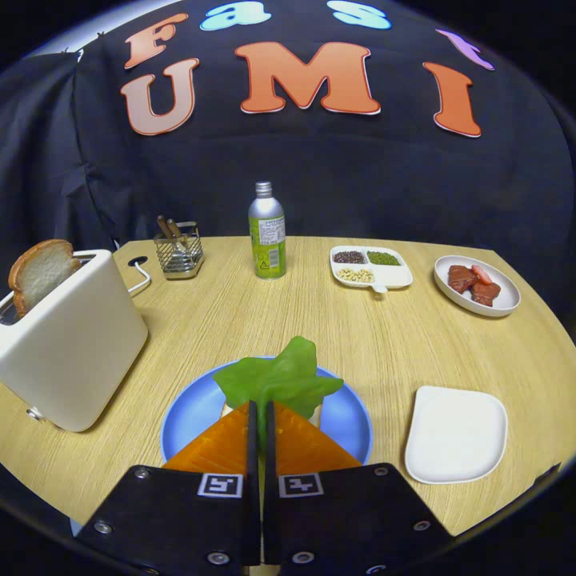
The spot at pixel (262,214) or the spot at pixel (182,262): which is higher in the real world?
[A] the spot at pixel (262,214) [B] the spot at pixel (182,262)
[A] the spot at pixel (262,214)
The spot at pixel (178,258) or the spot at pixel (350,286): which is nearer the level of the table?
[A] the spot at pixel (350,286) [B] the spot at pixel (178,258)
[A] the spot at pixel (350,286)
